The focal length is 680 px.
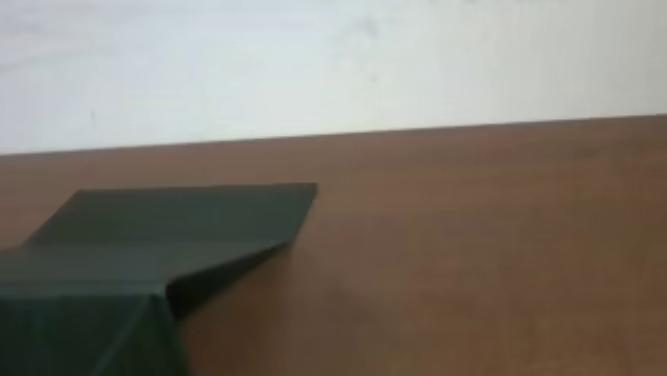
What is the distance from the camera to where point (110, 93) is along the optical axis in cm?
66.1

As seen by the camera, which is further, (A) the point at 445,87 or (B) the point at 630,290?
(A) the point at 445,87

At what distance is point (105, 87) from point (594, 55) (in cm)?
44.2

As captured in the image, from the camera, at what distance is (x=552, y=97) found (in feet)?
1.96

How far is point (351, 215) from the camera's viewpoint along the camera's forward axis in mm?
505

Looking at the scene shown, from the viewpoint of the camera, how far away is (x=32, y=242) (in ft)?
1.76

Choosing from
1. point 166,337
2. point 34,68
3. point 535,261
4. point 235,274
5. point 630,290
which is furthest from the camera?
point 34,68

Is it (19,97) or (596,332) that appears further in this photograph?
(19,97)

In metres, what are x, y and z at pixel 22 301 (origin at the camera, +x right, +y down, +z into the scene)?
(-0.129, 0.048, 0.313)

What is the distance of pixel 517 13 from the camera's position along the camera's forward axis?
1.872 ft

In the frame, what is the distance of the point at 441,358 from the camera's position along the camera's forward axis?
1.162 feet

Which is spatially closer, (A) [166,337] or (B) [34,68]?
(A) [166,337]

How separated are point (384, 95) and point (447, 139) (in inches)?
2.83

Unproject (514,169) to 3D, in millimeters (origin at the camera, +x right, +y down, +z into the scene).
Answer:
(146, -15, 532)

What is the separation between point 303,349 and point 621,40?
1.287 ft

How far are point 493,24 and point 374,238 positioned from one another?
0.23 meters

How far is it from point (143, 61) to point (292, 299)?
12.48 inches

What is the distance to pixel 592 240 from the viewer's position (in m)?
0.42

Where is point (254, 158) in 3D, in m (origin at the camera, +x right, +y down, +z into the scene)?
(-0.066, -0.026, 0.618)

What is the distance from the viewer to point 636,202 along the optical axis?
0.46 m

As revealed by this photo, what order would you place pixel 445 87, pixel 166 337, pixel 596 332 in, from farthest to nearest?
pixel 445 87 > pixel 596 332 > pixel 166 337

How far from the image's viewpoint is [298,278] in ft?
1.45

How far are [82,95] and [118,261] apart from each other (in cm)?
26.4
